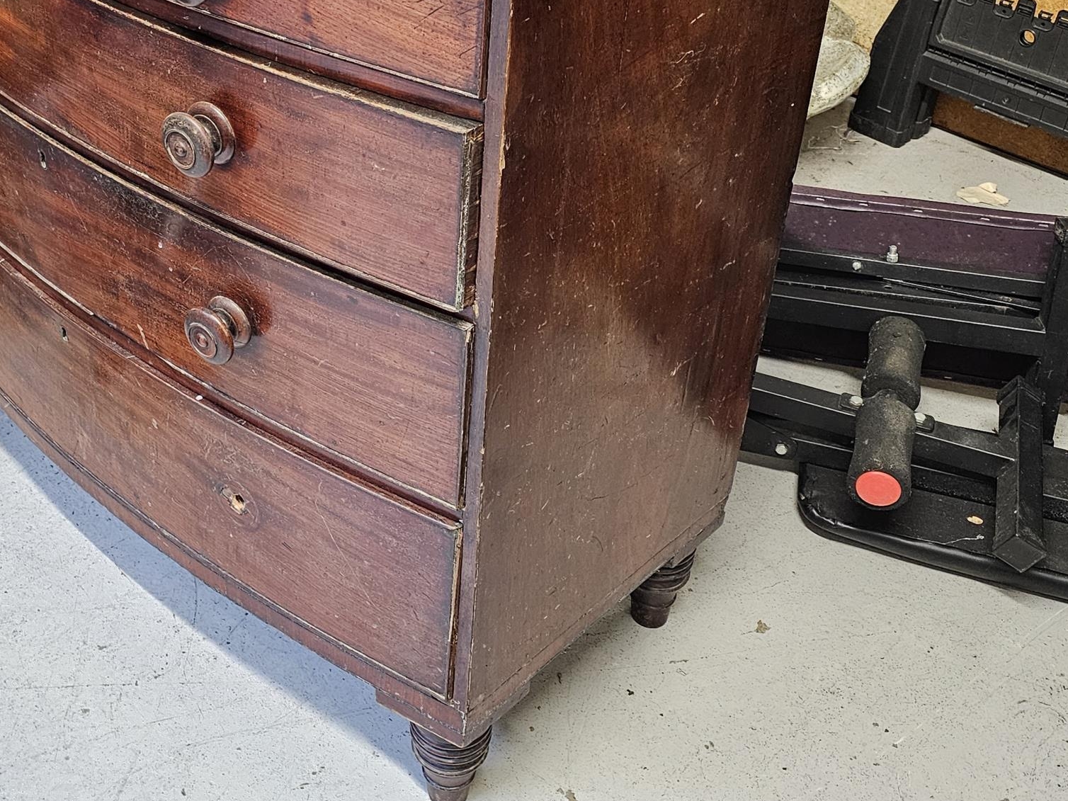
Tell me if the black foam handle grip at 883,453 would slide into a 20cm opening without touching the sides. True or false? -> True
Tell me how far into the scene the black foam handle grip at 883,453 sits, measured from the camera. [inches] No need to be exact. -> 89
